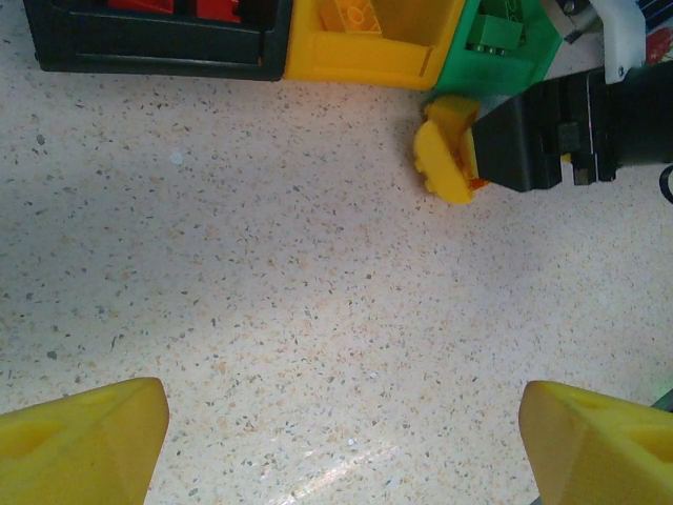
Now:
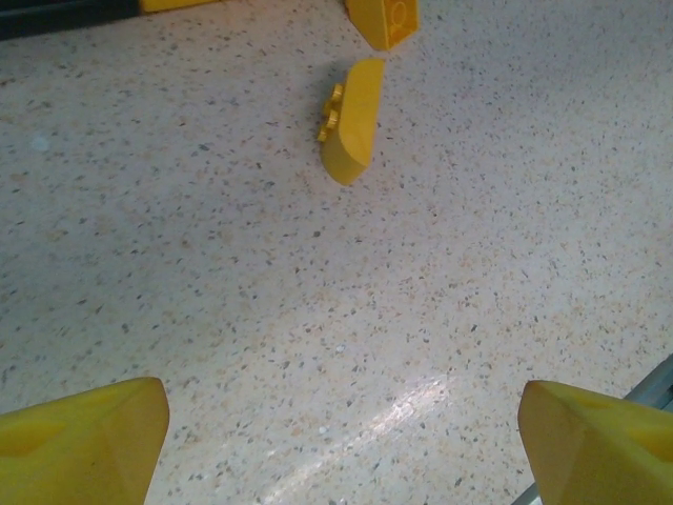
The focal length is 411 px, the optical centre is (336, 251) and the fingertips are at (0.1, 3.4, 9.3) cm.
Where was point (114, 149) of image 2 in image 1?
[229, 175]
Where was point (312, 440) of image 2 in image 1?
[342, 449]
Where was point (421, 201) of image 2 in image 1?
[447, 267]
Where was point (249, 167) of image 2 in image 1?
[327, 212]
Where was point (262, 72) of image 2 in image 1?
[347, 140]
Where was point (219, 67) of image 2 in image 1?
[316, 129]
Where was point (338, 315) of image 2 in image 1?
[375, 346]
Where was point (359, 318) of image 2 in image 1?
[391, 352]
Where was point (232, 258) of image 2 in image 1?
[304, 282]
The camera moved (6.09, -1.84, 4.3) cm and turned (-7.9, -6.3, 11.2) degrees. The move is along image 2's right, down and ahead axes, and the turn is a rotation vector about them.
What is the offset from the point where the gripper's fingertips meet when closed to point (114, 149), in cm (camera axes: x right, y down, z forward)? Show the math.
Same point in image 1: (229, 175)
Lens distortion: small
With the camera's turn undone = (229, 175) rotated by (7.9, 6.3, -11.2) degrees = (255, 136)
Disparity in x = 255 - 114 = 141 px
Pixels from centre = 255 - 336 = -81 px
Depth = (focal length * move right - pixels from centre * move ahead) / disparity = (411 * 6.09 - (-81) * 4.3) / 141 = (2502.99 - (-348.3)) / 141 = 2851.29 / 141 = 20.2 cm
Right of the camera ≈ -11.1 cm
Down from the camera ≈ -5.1 cm
From the fingertips = (right, down, depth) - fingertips = (-11.1, -5.1, 20.2) - (0.1, 3.4, 9.3) = (-11.2, -8.5, 10.9) cm
Between the fingers? no
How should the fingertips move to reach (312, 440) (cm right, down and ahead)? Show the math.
Same point in image 1: (342, 449)
Lens distortion: small
With the camera's turn undone = (342, 449) rotated by (7.9, 6.3, -11.2) degrees = (417, 376)
Disparity in x = 417 - 312 = 105 px
Pixels from centre = 417 - 336 = 81 px
Depth = (focal length * move right - pixels from centre * move ahead) / disparity = (411 * 6.09 - 81 * 4.3) / 105 = (2502.99 - 348.3) / 105 = 2154.69 / 105 = 20.5 cm
Right of the camera = (x - centre x) * depth / focal length = (312 - 336) * 20.5 / 411 = -1.2 cm
Down from the camera = (y - centre y) * depth / focal length = (440 - 251) * 20.5 / 411 = 9.4 cm
From the fingertips = (right, down, depth) - fingertips = (-1.2, 9.4, 20.5) - (0.1, 3.4, 9.3) = (-1.3, 6.0, 11.2) cm
Between the fingers? no
